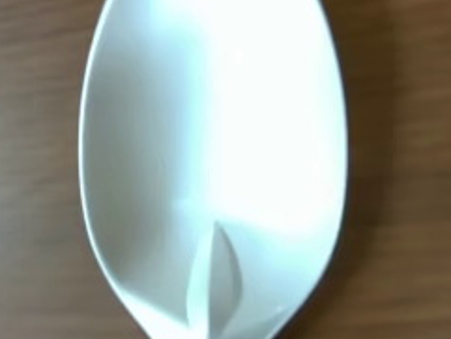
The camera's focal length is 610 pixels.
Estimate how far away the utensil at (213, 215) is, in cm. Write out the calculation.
Actual size ≈ 3.8 cm
Edges: (85, 215), (341, 215)
Size in the image = 341 - 85 = 256 px
Distance from the camera = focal length × actual size / size in the image = 610 × 3.8 / 256 = 9.1 cm
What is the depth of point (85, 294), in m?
0.101
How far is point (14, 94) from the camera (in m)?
0.099
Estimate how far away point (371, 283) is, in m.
0.091
